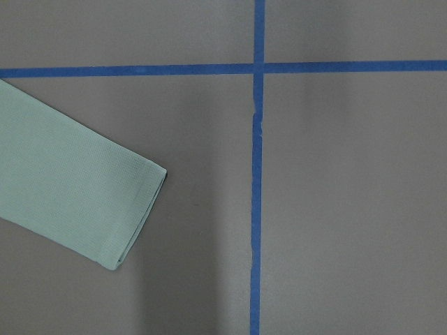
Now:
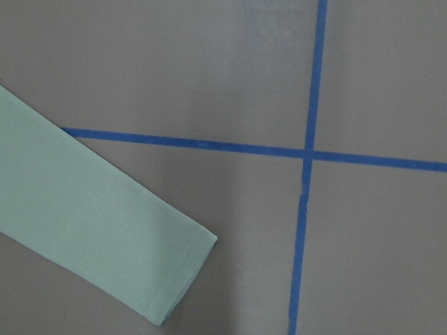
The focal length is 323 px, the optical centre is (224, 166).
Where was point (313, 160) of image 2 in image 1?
[265, 74]
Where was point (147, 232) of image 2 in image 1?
[92, 173]
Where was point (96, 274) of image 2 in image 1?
[42, 224]
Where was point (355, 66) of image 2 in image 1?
out of view
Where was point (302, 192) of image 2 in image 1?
[255, 112]
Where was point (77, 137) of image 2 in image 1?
[5, 79]
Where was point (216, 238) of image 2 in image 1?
[165, 171]
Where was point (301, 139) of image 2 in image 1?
[249, 52]
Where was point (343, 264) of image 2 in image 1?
[305, 186]
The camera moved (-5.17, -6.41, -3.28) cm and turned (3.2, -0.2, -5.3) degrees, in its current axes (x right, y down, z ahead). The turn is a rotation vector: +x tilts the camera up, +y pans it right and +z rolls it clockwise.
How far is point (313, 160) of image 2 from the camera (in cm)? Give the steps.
In image 1: (265, 74)
Lens distortion: small
Without the rotation = (265, 74) rotated by (-3.2, 0.2, 5.3) degrees = (273, 97)
Disparity in y = 97 - 160 = -63 px
Pixels from centre = 97 - 166 = -69 px
Depth = (focal length * move down - pixels from centre * move ahead) / disparity = (323 * (-6.41) - (-69) * (-3.28)) / (-63) = (-2070.43 - 226.32) / (-63) = -2296.75 / (-63) = 36.5 cm
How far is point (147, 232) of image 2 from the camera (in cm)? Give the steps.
In image 1: (92, 173)
Lens distortion: small
Without the rotation = (92, 173) rotated by (-3.2, 0.2, 5.3) degrees = (92, 179)
Disparity in x = 92 - 147 = -55 px
Pixels from centre = 92 - 224 = -132 px
Depth = (focal length * move right - pixels from centre * move ahead) / disparity = (323 * (-5.17) - (-132) * (-3.28)) / (-55) = (-1669.91 - 432.96) / (-55) = -2102.87 / (-55) = 38.2 cm
